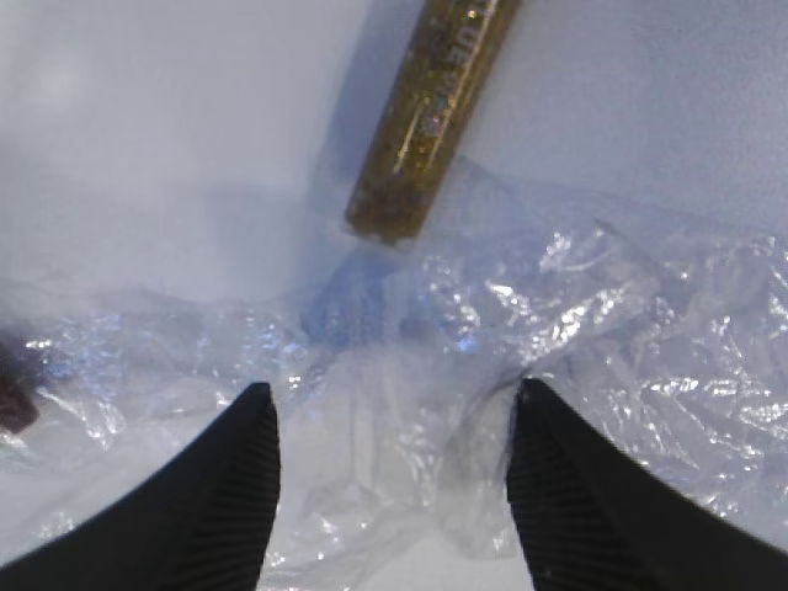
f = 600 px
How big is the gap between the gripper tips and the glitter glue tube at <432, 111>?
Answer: 5.7 centimeters
